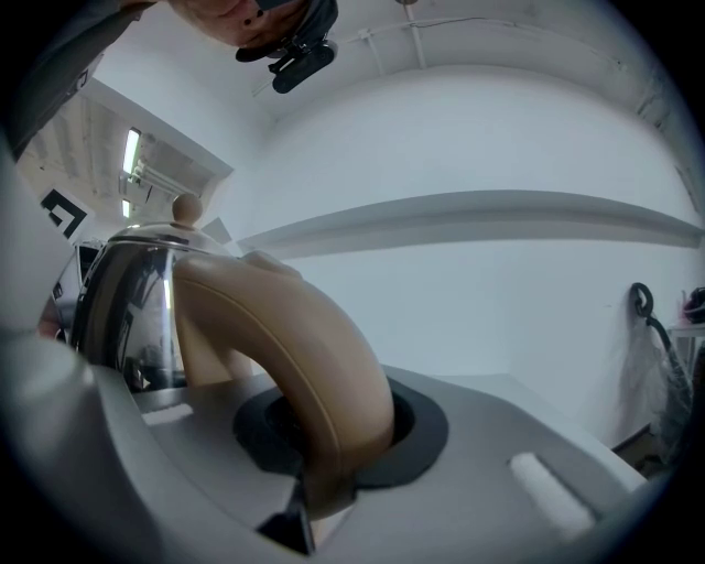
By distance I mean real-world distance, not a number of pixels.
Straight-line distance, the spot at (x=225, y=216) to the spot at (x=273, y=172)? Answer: Close to 49.2 centimetres.
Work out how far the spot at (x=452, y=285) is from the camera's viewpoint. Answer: That's 64.1 centimetres.
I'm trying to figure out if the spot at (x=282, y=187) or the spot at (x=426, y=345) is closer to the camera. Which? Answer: The spot at (x=426, y=345) is closest.
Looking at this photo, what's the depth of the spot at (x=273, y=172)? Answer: 108.5 centimetres from the camera.
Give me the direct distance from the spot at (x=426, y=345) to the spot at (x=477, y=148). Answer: ~92.1 centimetres
